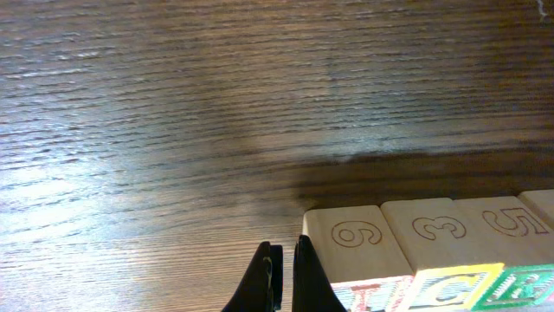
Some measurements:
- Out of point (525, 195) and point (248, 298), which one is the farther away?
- point (525, 195)
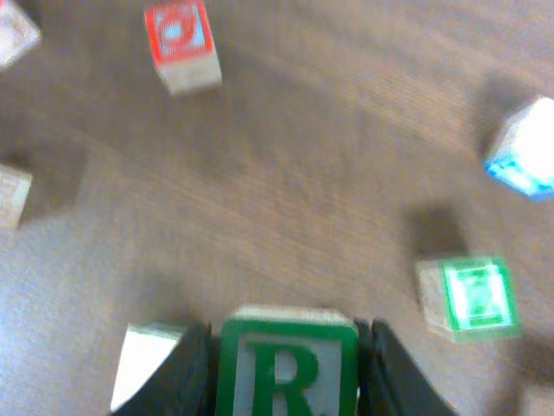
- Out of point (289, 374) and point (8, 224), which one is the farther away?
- point (8, 224)
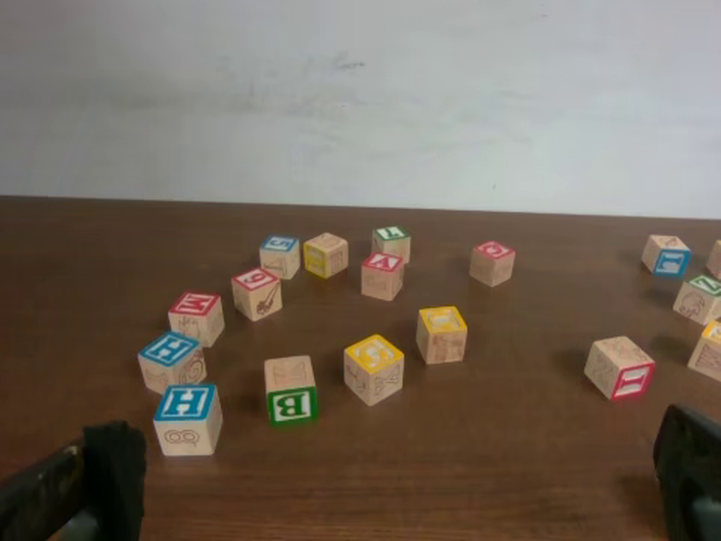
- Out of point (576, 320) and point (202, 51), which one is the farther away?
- point (202, 51)
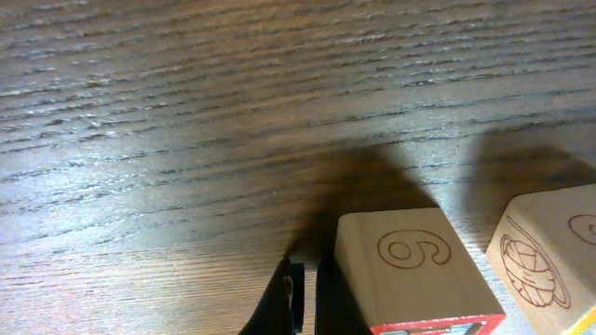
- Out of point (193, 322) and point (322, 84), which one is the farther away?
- point (193, 322)
